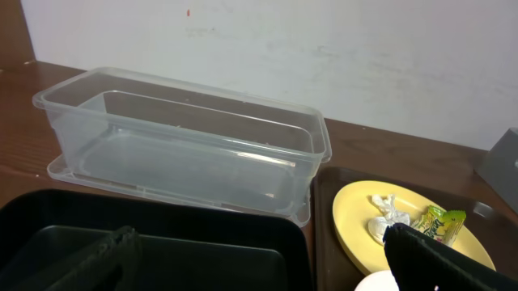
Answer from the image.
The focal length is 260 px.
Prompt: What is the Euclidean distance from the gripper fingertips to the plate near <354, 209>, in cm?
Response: 29.4 centimeters

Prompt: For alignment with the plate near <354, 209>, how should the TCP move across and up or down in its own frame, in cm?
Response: Right by 12.7 centimeters / down by 16.2 centimeters

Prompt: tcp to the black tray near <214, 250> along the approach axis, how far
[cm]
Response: 12.5 centimeters

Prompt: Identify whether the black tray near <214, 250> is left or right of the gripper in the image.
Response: Left

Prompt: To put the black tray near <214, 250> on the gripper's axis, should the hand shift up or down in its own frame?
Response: Down

